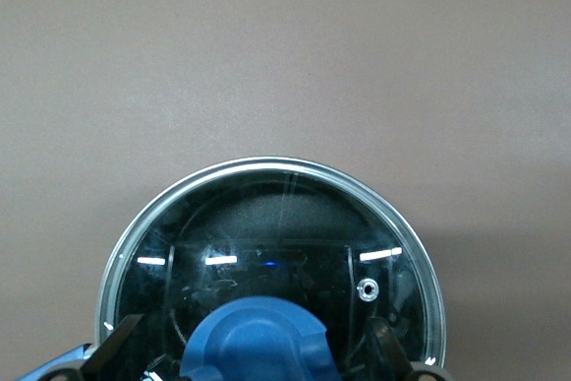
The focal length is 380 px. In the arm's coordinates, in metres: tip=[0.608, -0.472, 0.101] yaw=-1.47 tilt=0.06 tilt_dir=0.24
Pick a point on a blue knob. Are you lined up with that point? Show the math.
Blue knob: at (260, 351)
Spot straight below the gripper: (257, 324)
Error right in the picture ≈ 0.003 m
Error up in the picture ≈ 0.001 m
Picture right, in the arm's axes = (cos(yaw), sin(yaw)) = (cos(-1.47), sin(-1.47)) = (0.101, -0.995)
Picture up, in the arm's axes = (-sin(yaw), cos(yaw)) = (0.995, 0.101)
Move = error right · picture right + error up · picture up = 0.003 · (0.101, -0.995) + 0.001 · (0.995, 0.101) = (0.001, -0.003) m
Goal = tip + move = (0.608, -0.472) + (0.001, -0.003) = (0.609, -0.475) m
Distance to move = √(0.001² + (-0.003)²) = 0.003 m
Lined up (within 0.02 m)? 0.003 < 0.02, so yes
